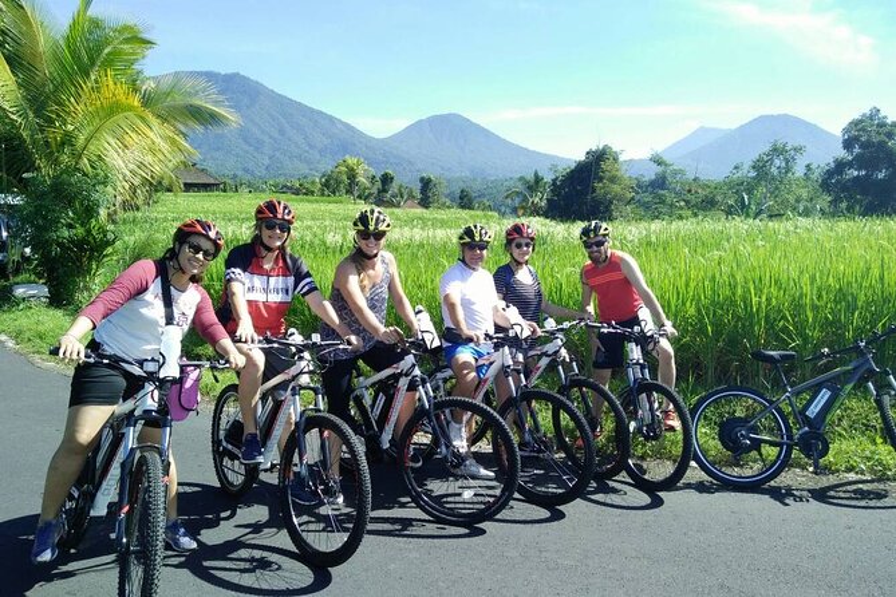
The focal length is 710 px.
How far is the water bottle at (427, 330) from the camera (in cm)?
491.4
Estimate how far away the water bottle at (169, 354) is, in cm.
363.9
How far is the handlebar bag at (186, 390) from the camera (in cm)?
374.2
